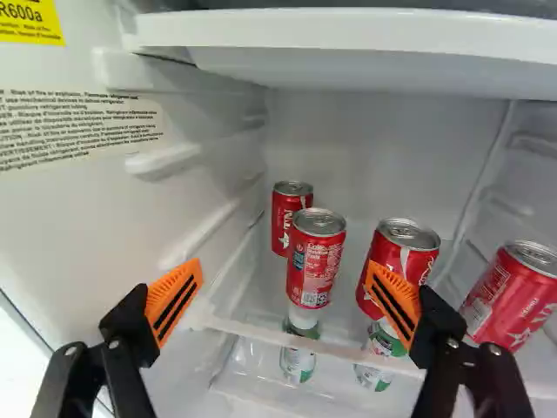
**Question:** What's the end-to-end length of the red can at (318, 232), in millimeters? Just the number.
**Answer:** 109

**Question:** Is the red can at (318, 232)'s width under 100mm?
**Answer:** Yes.

**Question:** Measure the red can at (318, 232) to the green can at (384, 343), straight line. I need it in millimeters. Just the number.
**Answer:** 190

